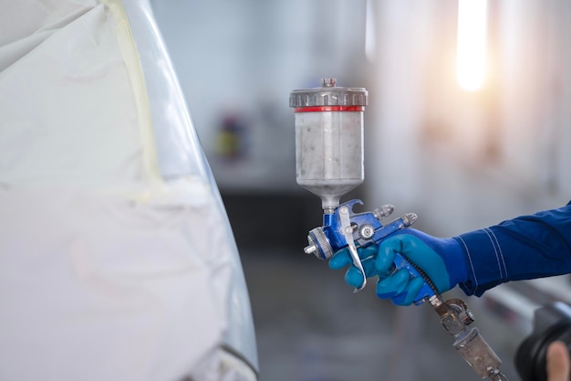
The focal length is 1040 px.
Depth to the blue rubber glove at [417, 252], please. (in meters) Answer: 1.374 meters
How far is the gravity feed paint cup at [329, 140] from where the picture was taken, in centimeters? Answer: 126.7 centimeters
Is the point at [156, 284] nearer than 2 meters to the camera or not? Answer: yes
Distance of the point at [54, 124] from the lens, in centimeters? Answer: 110.3 centimeters
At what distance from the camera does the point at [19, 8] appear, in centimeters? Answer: 123.9 centimeters
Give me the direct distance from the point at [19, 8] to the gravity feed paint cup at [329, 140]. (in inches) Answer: 15.8 inches
